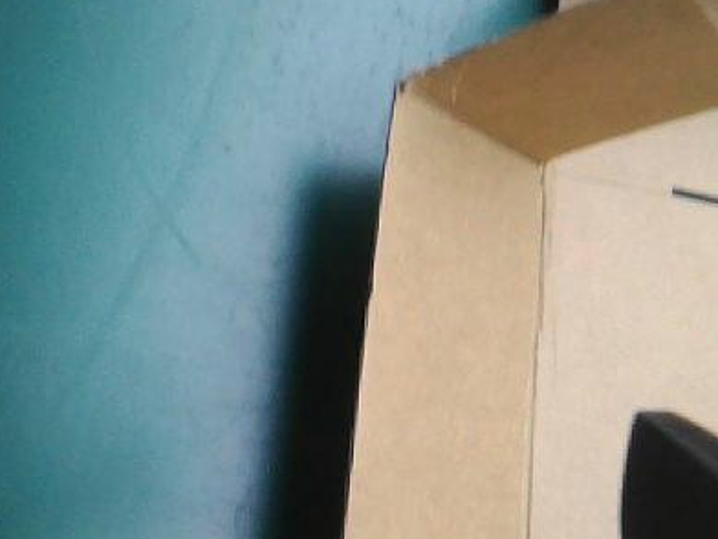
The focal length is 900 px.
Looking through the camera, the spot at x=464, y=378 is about 33.0 cm away.
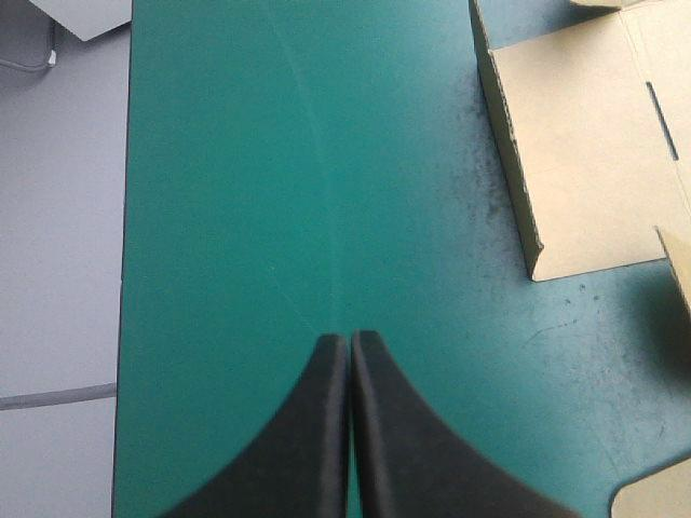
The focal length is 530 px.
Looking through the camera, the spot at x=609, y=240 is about 34.5 cm away.
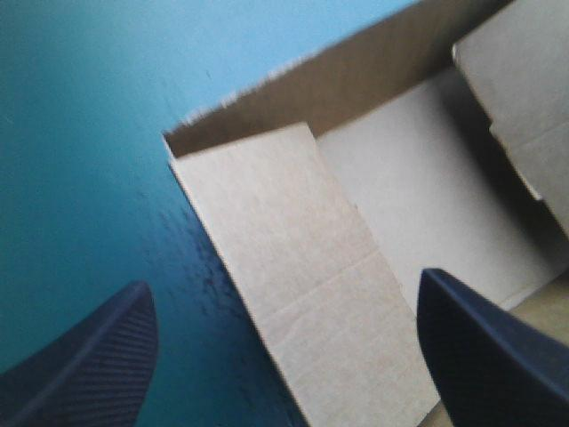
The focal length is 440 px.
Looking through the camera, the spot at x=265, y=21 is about 36.9 cm away.
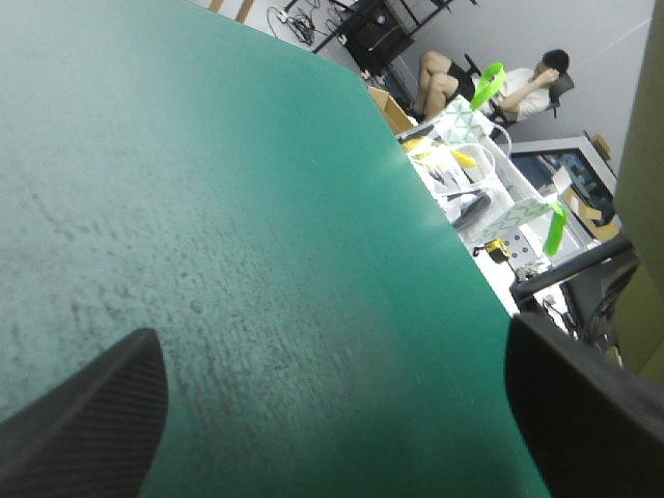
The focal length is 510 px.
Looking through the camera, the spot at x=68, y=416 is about 8.1 cm away.
